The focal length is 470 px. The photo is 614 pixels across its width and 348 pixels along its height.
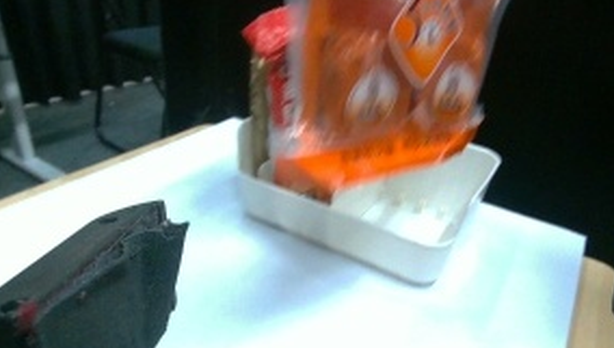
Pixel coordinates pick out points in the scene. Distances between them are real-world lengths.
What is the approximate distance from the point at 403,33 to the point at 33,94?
2.410 metres

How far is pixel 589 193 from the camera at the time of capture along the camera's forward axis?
2.793 feet

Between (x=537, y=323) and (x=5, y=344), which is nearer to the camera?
(x=5, y=344)

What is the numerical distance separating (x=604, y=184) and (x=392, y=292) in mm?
659

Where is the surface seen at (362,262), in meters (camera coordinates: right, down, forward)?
(0.052, 0.083, 0.432)

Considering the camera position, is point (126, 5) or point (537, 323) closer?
point (537, 323)

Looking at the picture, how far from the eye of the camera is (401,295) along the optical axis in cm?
39.5

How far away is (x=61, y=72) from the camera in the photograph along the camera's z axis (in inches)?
93.01

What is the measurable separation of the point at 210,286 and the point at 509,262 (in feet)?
0.938

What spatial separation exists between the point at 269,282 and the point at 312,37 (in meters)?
0.218

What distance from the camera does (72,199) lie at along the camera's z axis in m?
0.491

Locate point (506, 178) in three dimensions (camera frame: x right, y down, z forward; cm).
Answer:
(40.7, 0.9, 92.2)

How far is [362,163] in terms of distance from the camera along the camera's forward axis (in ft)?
0.997

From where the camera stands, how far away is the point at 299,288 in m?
0.395

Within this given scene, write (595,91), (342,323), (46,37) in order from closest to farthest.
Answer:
(342,323), (595,91), (46,37)

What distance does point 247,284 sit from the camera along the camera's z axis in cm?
39.5

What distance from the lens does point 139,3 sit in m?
2.439

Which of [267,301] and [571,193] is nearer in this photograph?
[267,301]

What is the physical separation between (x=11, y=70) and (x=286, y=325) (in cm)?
167.5

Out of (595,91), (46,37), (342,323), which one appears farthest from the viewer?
(46,37)

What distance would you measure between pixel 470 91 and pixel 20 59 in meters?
2.359

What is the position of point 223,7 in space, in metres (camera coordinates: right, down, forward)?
(-0.235, -0.477, 1.420)

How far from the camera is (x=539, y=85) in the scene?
846 mm
